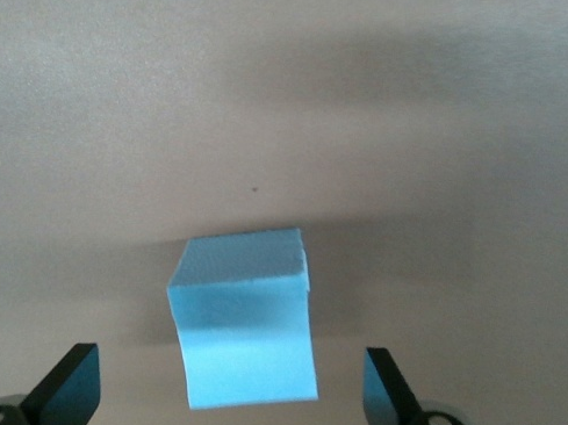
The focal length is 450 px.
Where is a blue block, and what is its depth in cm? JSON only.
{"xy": [243, 321], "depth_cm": 18.6}
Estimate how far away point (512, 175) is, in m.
0.22
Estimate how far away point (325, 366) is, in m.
0.25
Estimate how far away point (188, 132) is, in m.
0.22
